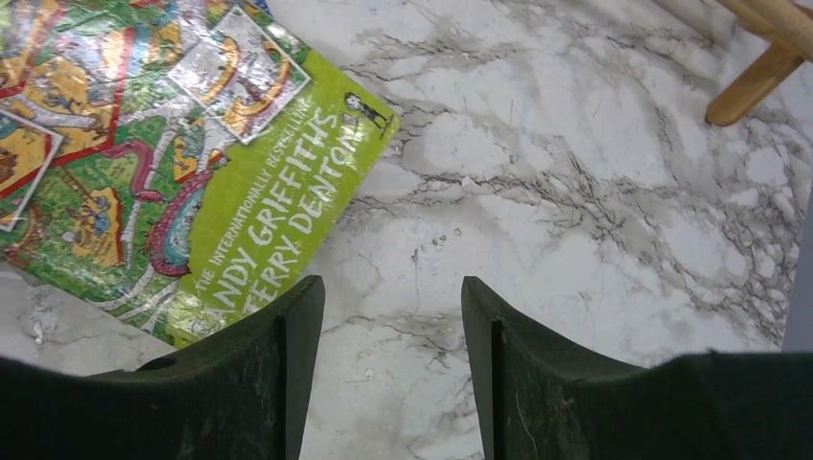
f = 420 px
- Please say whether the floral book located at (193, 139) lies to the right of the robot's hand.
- nope
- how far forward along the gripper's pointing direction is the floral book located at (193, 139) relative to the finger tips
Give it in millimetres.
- 50 millimetres along the approach axis.
